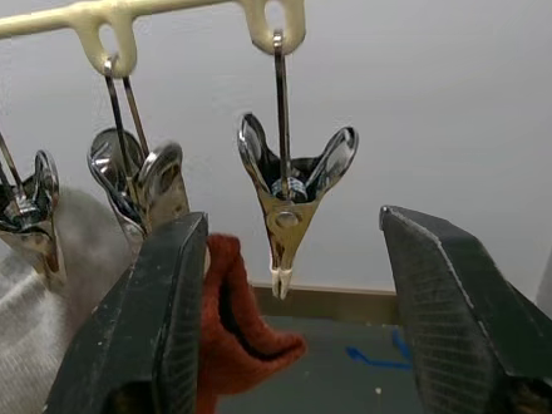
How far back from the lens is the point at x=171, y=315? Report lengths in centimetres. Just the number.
6.9
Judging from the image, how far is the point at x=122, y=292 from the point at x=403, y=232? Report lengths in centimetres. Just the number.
5.3
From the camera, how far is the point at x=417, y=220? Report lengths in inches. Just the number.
3.7
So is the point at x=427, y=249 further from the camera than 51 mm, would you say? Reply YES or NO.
YES.
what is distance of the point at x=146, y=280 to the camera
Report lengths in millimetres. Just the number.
74
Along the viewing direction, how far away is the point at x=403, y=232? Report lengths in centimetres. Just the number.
9.6
